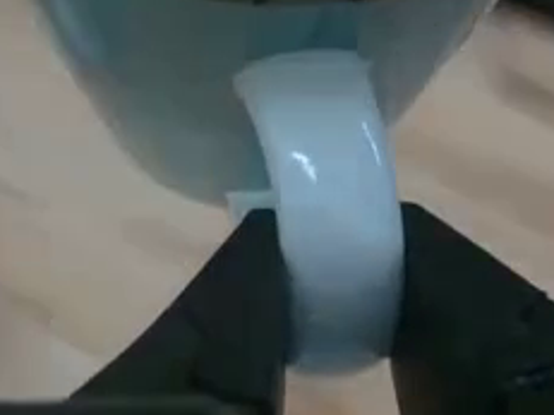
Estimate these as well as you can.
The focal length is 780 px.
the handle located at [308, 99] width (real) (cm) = 1.4
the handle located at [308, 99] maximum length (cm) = 3.9
